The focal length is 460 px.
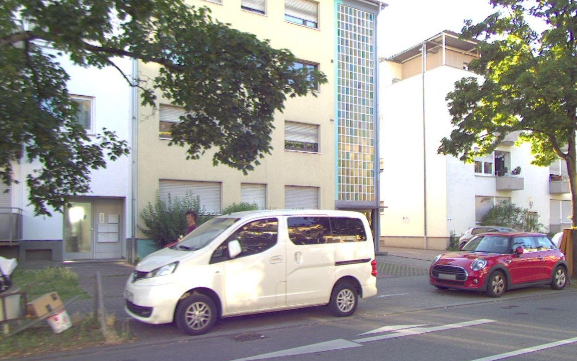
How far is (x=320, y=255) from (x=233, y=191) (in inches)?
450

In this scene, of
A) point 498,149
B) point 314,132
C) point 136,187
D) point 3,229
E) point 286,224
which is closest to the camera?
point 286,224

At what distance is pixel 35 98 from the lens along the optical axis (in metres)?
8.74

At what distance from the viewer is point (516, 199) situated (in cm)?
2976

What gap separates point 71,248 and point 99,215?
1.53 m

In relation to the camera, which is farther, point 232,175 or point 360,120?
point 360,120

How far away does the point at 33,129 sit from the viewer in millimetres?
8083

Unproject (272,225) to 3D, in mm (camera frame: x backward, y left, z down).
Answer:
(-7549, 271, 710)

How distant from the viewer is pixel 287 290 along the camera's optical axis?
740 centimetres

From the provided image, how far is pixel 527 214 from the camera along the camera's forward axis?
28042mm

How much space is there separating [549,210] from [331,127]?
65.0ft

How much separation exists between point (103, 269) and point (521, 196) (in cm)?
2660

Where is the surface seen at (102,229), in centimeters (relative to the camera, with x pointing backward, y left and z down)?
(-1732, 706, 181)

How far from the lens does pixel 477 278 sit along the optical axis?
10.1 metres

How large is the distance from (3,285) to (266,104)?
535 cm

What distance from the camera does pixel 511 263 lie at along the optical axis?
10.6 metres

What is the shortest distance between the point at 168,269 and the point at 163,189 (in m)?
11.5

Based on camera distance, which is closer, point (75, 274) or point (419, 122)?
point (75, 274)

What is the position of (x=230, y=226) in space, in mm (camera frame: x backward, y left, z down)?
(-7148, 912, 688)

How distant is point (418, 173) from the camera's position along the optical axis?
27914 mm

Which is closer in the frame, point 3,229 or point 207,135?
point 207,135

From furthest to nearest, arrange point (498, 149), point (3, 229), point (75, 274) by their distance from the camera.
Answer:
point (498, 149) → point (3, 229) → point (75, 274)

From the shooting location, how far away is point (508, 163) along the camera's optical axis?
29.5 metres
